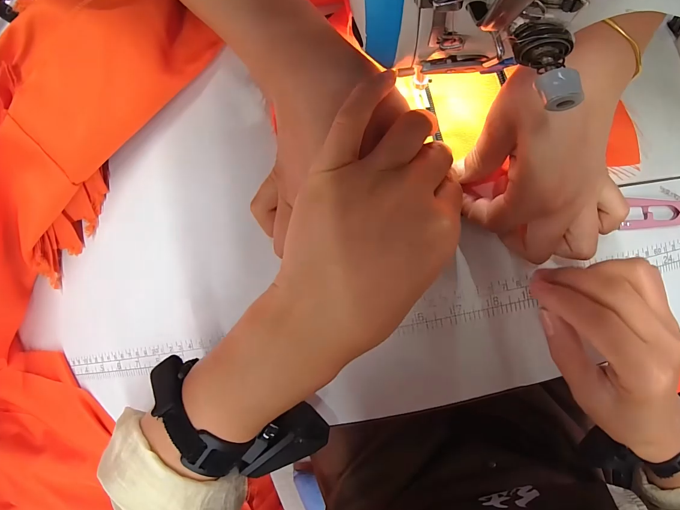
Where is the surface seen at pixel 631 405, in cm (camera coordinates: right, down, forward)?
(14.3, 7.6, 13.0)

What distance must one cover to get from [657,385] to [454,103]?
0.213m

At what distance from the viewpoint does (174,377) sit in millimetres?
176

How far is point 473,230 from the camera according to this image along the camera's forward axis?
23.1 cm

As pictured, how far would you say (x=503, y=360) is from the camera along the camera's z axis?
22.3cm

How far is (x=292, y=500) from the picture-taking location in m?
0.519

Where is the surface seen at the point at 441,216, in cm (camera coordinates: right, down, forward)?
(4.1, -1.6, 14.6)

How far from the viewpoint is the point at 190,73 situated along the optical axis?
0.802 ft

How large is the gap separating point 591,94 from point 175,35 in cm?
29.5

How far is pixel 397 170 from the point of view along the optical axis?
15.4 cm

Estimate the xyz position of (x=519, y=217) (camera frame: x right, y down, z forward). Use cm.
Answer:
(9.3, -2.1, 17.6)

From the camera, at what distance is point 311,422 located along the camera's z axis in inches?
8.25

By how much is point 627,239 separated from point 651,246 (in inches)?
1.00

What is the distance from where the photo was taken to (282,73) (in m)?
0.173

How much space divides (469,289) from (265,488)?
689 mm

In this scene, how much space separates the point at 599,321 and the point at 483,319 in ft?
0.302

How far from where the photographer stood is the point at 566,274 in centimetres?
16.6
